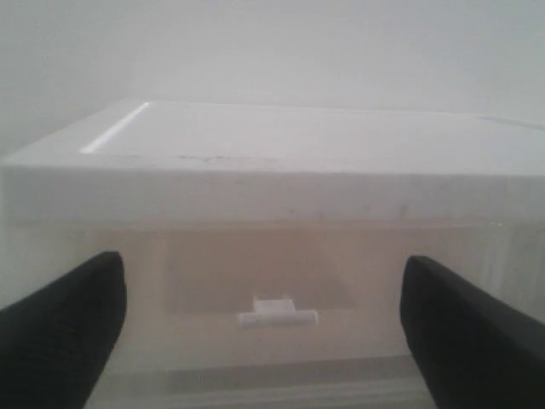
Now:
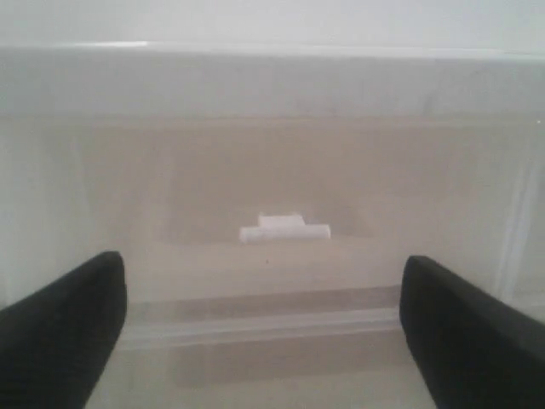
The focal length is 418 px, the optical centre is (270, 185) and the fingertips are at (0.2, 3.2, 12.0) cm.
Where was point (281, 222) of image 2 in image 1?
[274, 307]
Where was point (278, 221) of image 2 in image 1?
[271, 307]
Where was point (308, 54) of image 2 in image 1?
[300, 172]
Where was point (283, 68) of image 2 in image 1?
[279, 183]
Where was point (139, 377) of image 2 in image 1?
out of view
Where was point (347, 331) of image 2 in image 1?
[337, 401]
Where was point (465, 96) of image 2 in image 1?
[435, 203]
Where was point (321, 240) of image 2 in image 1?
[309, 323]
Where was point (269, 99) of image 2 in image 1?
[265, 207]
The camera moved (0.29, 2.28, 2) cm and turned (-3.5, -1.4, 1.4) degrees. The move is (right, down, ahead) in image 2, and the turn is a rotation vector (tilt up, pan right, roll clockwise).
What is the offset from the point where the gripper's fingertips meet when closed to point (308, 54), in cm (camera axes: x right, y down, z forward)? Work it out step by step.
Match in image 1: (300, 172)
Lens distortion: small
Without the rotation = (300, 172) rotated by (3.5, 1.4, -1.4) degrees = (310, 145)
Disparity in y = 145 − 54 = 91 px
Pixels from centre = 145 − 185 = -40 px
Depth = (focal length × move down − pixels from centre × move ahead) / disparity = (418 × 2.28 − (-40) × 2) / 91 = (953.04 − (-80)) / 91 = 1033.04 / 91 = 11.4 cm
Right of the camera = (x − centre x) × depth / focal length = (308 − 270) × 11.4 / 418 = 1.0 cm
Down from the camera = (y − centre y) × depth / focal length = (54 − 185) × 11.4 / 418 = -3.6 cm
From the fingertips = (right, down, depth) − fingertips = (1.0, -3.6, 11.4) − (0.2, 3.2, 12.0) = (0.8, -6.8, -0.6) cm
Would the fingertips close on that exact spot? no
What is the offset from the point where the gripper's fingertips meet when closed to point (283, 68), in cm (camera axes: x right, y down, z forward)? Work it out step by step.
Match in image 1: (279, 183)
Lens distortion: small
Without the rotation = (279, 183) rotated by (3.5, 1.4, -1.4) degrees = (289, 157)
Disparity in y = 157 − 68 = 89 px
Pixels from centre = 157 − 185 = -28 px
Depth = (focal length × move down − pixels from centre × move ahead) / disparity = (418 × 2.28 − (-28) × 2) / 89 = (953.04 − (-56)) / 89 = 1009.04 / 89 = 11.3 cm
Right of the camera = (x − centre x) × depth / focal length = (283 − 270) × 11.3 / 418 = 0.4 cm
Down from the camera = (y − centre y) × depth / focal length = (68 − 185) × 11.3 / 418 = -3.2 cm
From the fingertips = (right, down, depth) − fingertips = (0.4, -3.2, 11.3) − (0.2, 3.2, 12.0) = (0.2, -6.4, -0.7) cm
Would the fingertips close on that exact spot? no
